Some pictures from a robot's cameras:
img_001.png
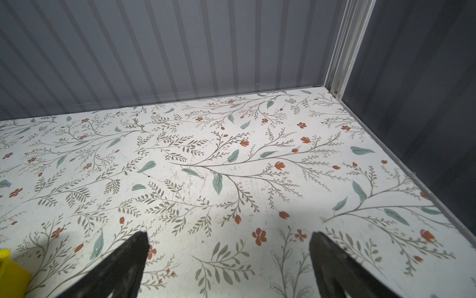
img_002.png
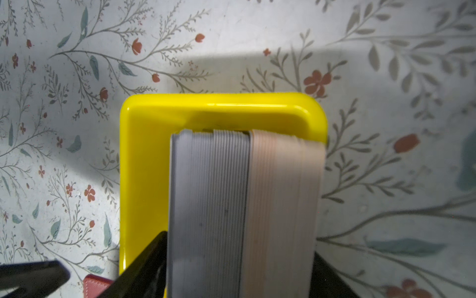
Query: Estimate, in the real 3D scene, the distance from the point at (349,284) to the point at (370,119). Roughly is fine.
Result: 8 cm
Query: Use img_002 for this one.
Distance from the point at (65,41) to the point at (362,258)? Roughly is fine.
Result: 29 cm
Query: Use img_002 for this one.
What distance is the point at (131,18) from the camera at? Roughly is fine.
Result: 13 cm
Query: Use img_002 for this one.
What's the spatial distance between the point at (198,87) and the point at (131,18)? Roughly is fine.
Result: 8 cm
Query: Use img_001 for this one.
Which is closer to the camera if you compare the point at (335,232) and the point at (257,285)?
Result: the point at (257,285)
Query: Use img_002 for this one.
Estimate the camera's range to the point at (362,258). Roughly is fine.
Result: 9 cm
